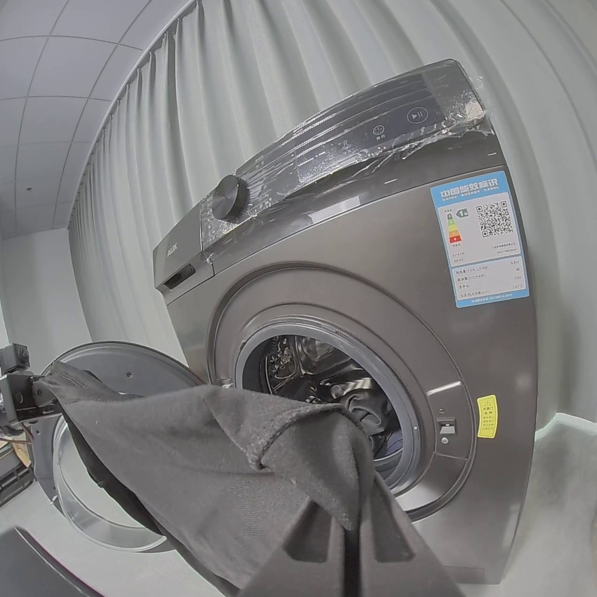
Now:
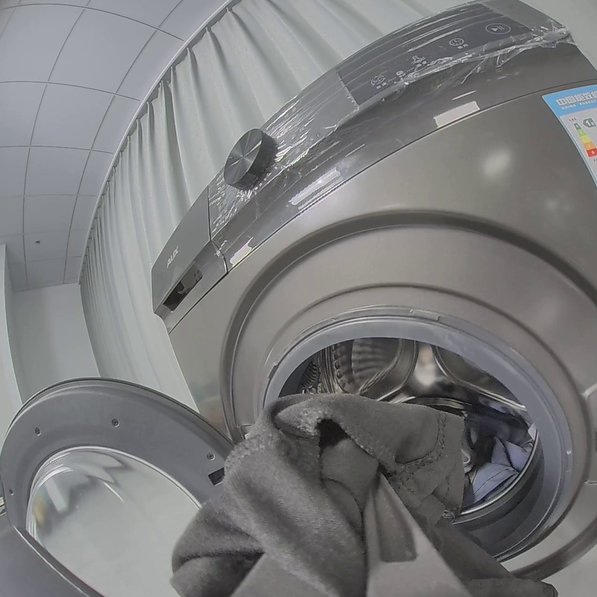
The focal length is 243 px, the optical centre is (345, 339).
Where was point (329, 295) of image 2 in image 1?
[278, 305]
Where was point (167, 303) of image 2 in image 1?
[167, 284]
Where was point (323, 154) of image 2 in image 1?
[277, 212]
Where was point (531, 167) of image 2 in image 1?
[405, 247]
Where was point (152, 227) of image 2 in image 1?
[146, 182]
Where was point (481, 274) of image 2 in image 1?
[364, 311]
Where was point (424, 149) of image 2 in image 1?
[338, 224]
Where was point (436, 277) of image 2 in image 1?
[339, 307]
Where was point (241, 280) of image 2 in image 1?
[223, 283]
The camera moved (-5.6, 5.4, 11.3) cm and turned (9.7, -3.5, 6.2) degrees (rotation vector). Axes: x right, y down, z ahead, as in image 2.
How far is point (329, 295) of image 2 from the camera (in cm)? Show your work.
Same point in image 1: (278, 305)
Lens distortion: small
With the camera's turn undone = (278, 305) rotated by (-9.7, 3.5, -6.2) degrees = (293, 353)
Disparity in y = 353 - 295 = 58 px
Pixels from centre = 353 - 339 = 14 px
Depth = (focal length * move down - pixels from centre * move ahead) / disparity = (243 * 5.4 - 14 * 11.3) / 58 = (1312.2 - 158.2) / 58 = 1154 / 58 = 19.9 cm
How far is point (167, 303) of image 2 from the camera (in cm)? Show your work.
Same point in image 1: (167, 284)
Lens distortion: too large to triangulate
Depth by eye ≈ 31.8 cm
